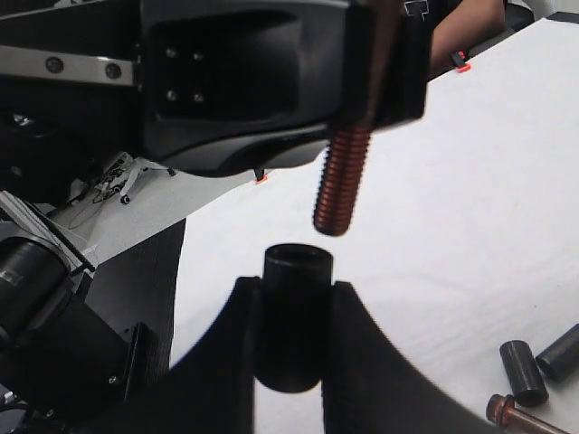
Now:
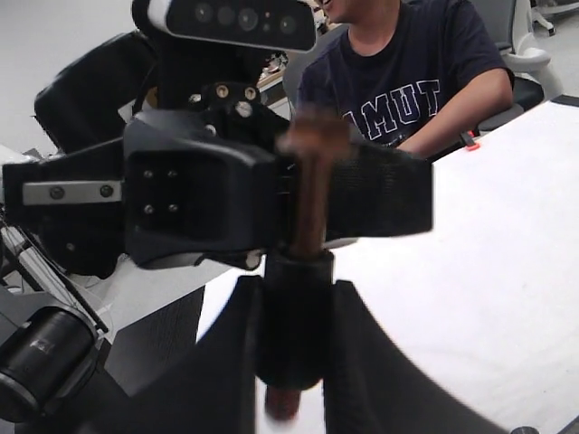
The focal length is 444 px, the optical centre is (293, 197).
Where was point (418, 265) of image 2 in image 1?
[405, 188]
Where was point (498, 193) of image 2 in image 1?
[490, 112]
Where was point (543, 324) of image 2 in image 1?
[534, 240]
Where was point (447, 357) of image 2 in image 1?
[434, 277]
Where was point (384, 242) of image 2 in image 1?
[370, 167]
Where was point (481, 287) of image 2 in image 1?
[470, 207]
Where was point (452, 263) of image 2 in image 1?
[440, 185]
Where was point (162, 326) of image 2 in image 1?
[143, 259]
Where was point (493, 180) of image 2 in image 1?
[484, 99]
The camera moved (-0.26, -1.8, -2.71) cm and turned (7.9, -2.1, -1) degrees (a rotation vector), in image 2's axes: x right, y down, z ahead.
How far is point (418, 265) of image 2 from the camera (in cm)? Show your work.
Same point in image 1: (405, 188)
Lens distortion: small
Without the rotation = (405, 188) rotated by (-7.9, 2.1, 1) degrees = (423, 252)
Shift in y = 252 - 265 = -13 px
Pixels from centre = 252 - 197 = 55 px
Depth = (focal length * move down - pixels from centre * move ahead) / shift = (444 * (-1.8) - 55 * (-2.71)) / (-13) = (-799.2 - (-149.05)) / (-13) = -650.15 / (-13) = 50.0 cm
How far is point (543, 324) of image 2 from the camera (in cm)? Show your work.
Same point in image 1: (534, 240)
Lens distortion: small
Without the rotation = (534, 240) rotated by (-7.9, 2.1, 1) degrees = (560, 309)
Shift in x = 560 - 543 = 17 px
Pixels from centre = 560 - 293 = 267 px
Depth = (focal length * move right - pixels from centre * move ahead) / shift = (444 * (-0.26) - 267 * (-2.71)) / 17 = (-115.44 - (-723.57)) / 17 = 608.13 / 17 = 35.8 cm
